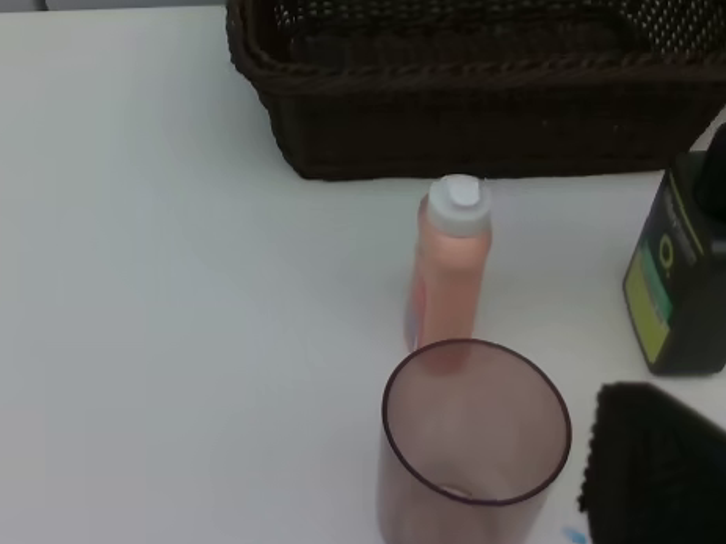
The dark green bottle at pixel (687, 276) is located 36 centimeters from the end effector's fingertips.
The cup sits 31 centimeters from the gripper's fingertips.
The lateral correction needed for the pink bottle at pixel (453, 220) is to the right.
